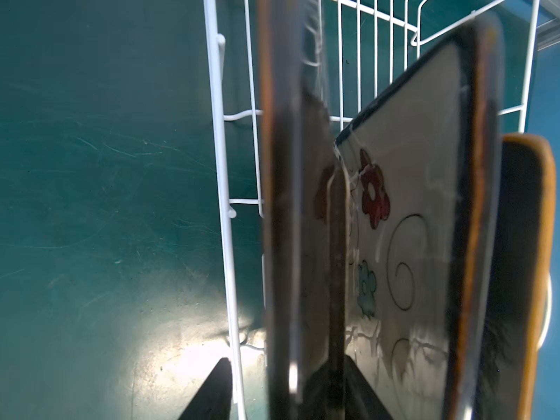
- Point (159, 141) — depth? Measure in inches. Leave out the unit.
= 8.3
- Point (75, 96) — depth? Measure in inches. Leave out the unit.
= 7.4
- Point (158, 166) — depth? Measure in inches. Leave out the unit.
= 8.3
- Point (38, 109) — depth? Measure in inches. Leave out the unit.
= 7.0
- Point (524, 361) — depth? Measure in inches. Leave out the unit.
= 3.0
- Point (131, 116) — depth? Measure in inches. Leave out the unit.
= 8.0
